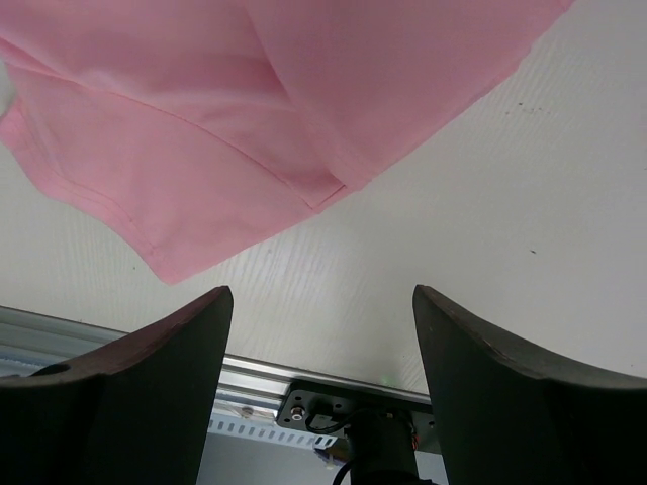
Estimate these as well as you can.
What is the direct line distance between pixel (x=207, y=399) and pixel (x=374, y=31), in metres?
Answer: 0.185
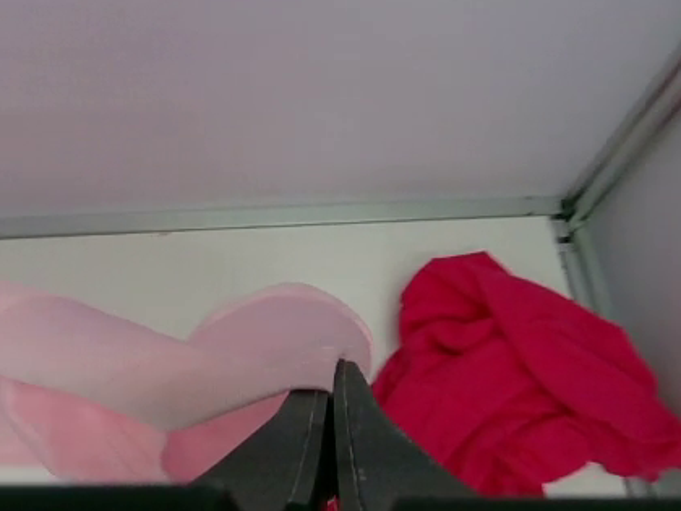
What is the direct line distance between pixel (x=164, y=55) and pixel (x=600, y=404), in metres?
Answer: 0.450
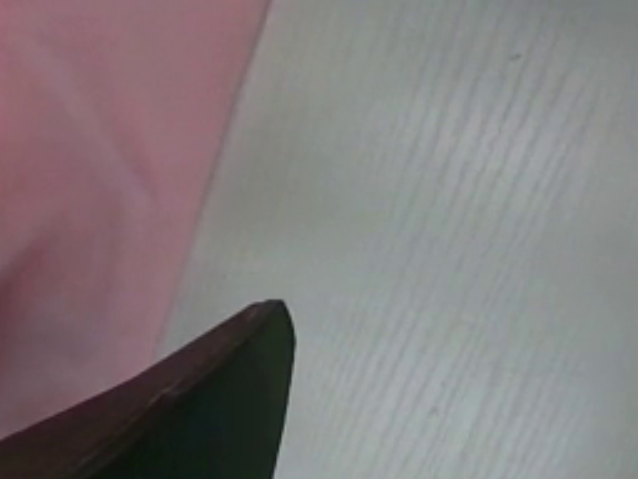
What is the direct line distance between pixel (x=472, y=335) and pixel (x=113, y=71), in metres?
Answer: 0.145
